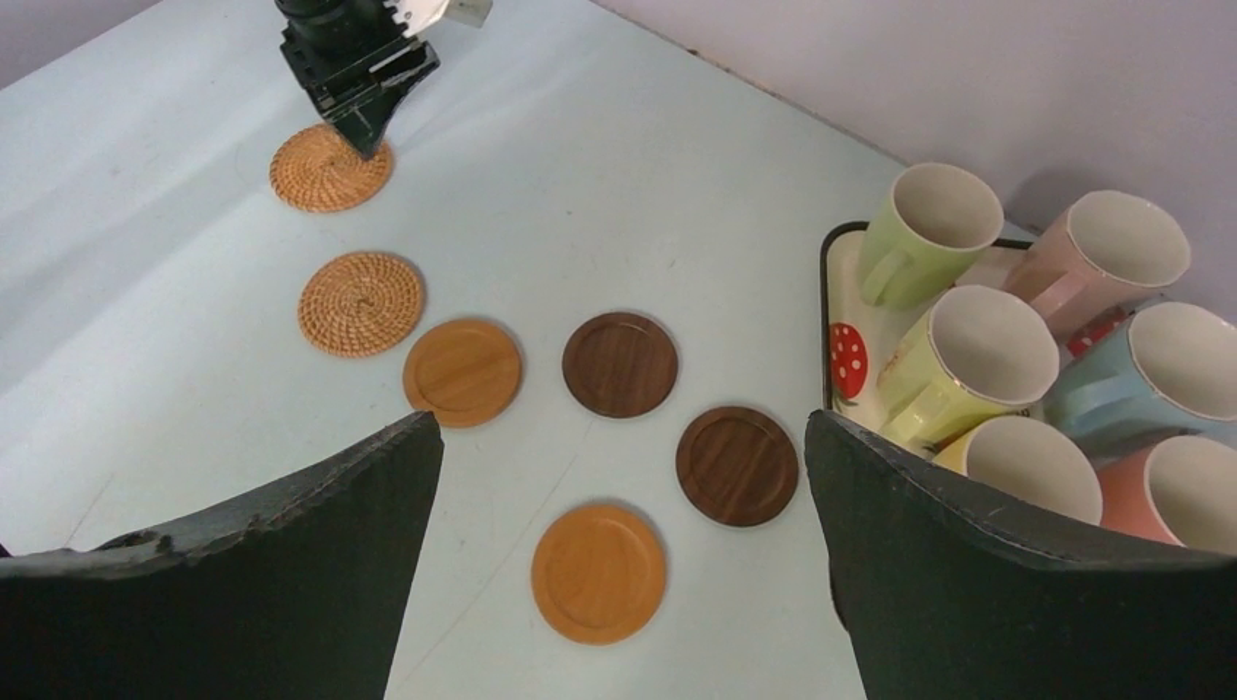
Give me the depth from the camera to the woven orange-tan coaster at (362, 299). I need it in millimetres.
Roughly 508 millimetres.
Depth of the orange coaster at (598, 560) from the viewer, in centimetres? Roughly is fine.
About 42 centimetres from the camera.
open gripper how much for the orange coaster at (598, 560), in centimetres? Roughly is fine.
About 9 centimetres, judging by the image.
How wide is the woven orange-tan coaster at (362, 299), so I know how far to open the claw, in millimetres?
Just about 99 millimetres.
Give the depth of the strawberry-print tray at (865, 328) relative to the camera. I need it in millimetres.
The strawberry-print tray at (865, 328) sits about 517 millimetres away.
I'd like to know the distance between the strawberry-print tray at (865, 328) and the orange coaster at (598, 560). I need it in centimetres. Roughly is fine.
roughly 28 centimetres
